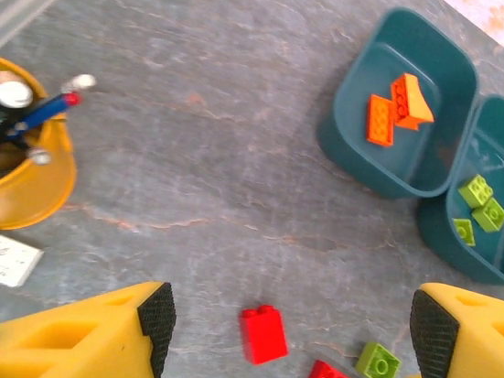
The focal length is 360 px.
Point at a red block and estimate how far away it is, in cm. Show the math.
Location: (263, 334)
Edge pixels: (242, 338), (285, 330)
Size in the image = sqrt((285 - 242)^2 + (338 - 330)^2) = 44 px
True size: about 3.9 cm
Distance = focal length * true size / size in the image = 360 * 3.9 / 44 = 31.9 cm
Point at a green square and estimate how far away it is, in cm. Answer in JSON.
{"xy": [377, 363], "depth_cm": 34.9}
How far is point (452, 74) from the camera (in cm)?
50.6
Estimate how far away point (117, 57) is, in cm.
37.2
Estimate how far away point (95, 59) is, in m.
0.362
